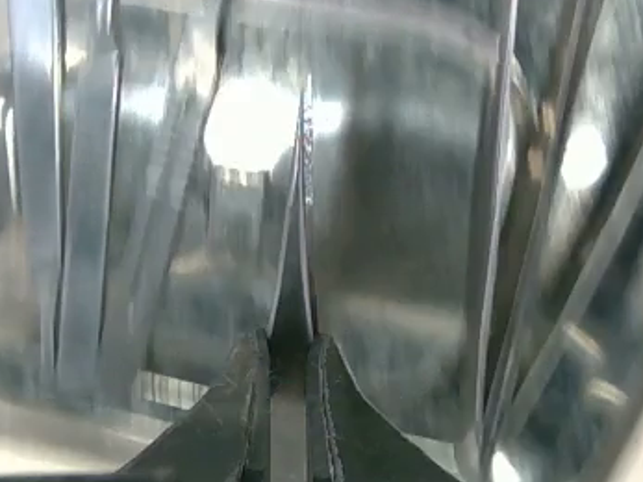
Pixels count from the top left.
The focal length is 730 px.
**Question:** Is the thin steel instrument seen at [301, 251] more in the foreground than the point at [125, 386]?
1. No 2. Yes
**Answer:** 2

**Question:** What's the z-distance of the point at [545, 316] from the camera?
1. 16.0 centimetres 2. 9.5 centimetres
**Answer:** 1

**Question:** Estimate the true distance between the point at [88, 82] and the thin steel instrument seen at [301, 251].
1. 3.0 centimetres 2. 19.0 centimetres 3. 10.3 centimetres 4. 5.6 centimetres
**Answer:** 4

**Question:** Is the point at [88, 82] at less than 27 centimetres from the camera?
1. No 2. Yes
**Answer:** 2

